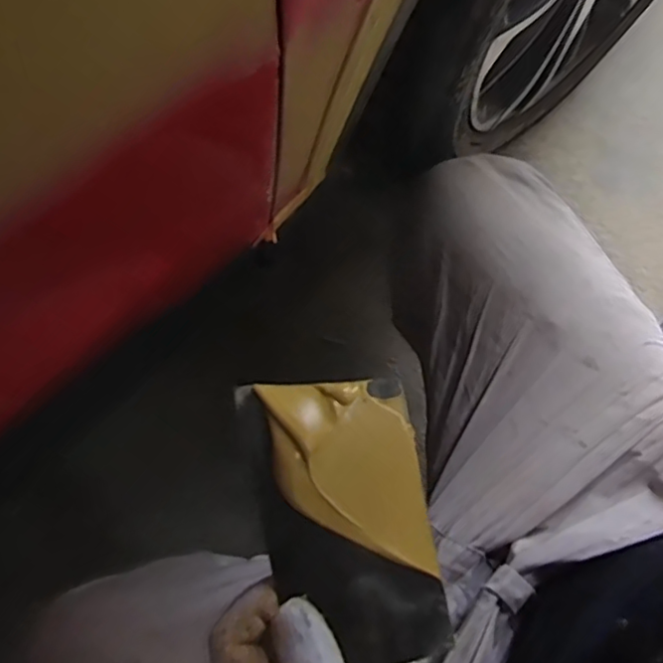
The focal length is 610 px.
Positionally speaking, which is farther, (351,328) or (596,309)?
(351,328)

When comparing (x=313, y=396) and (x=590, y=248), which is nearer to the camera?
(x=313, y=396)

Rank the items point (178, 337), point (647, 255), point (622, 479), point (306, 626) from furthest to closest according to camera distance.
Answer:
point (647, 255) > point (178, 337) > point (622, 479) > point (306, 626)

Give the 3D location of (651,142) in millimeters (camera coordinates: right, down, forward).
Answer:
(442, -261, 822)

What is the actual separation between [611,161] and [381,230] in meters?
0.33

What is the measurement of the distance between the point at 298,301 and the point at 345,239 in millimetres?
115

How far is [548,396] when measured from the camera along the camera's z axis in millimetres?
458

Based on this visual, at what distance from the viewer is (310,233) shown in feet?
2.71

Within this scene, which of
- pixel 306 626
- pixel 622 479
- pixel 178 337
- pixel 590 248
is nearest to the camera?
pixel 306 626

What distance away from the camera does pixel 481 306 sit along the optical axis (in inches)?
19.94

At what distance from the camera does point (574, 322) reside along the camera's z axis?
46.7 cm

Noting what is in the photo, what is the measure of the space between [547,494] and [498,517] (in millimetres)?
39

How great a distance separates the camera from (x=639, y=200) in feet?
2.69

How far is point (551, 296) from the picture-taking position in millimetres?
476

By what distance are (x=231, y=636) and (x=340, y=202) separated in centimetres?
65.7

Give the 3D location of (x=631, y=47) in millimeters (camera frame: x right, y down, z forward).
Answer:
(417, -395, 830)

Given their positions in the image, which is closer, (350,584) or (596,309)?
(350,584)

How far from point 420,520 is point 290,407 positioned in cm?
7.8

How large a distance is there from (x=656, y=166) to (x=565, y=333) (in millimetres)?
498

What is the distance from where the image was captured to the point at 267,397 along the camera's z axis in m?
0.27

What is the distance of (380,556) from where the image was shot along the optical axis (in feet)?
0.88

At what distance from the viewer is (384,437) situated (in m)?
0.27

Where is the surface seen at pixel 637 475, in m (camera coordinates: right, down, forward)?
(0.226, 0.106, 0.438)
